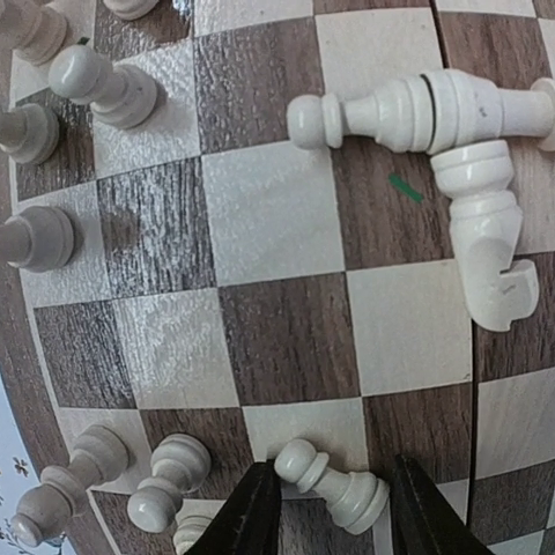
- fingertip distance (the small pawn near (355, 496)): 0.008 m
